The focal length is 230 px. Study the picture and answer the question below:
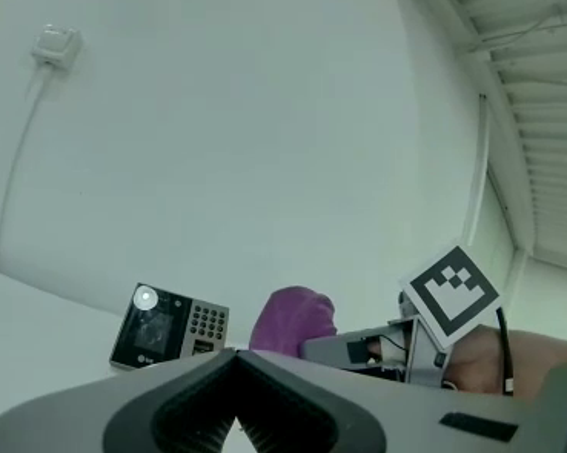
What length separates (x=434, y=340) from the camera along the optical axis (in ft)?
0.499

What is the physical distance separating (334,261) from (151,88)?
26.31 inches

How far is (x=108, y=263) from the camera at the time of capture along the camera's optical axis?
397 mm

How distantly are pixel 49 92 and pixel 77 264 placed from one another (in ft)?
1.252

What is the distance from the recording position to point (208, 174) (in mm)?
492

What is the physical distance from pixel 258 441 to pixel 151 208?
469mm

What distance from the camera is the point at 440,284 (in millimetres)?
170

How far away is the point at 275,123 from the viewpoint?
0.563 metres

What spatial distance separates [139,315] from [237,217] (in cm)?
32.0

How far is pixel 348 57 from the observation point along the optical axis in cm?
66.9

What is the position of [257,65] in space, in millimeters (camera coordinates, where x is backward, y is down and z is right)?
(-522, -405, -49)

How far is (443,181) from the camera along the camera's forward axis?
1.049m

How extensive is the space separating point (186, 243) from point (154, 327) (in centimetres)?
23.9

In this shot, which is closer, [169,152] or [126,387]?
[126,387]

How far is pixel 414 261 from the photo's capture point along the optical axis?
3.214 ft

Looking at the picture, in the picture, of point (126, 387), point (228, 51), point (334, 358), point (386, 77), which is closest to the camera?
point (126, 387)

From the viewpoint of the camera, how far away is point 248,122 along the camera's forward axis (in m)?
0.526

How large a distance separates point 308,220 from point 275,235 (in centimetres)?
10.7

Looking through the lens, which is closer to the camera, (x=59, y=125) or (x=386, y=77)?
(x=59, y=125)

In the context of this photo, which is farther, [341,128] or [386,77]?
[386,77]

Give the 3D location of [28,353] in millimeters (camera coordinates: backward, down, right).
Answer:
(-153, 159, -309)

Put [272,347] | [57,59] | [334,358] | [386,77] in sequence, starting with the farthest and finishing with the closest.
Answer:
[386,77]
[57,59]
[272,347]
[334,358]

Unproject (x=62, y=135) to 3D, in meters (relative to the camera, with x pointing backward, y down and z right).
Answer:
(-0.325, -0.200, -0.435)
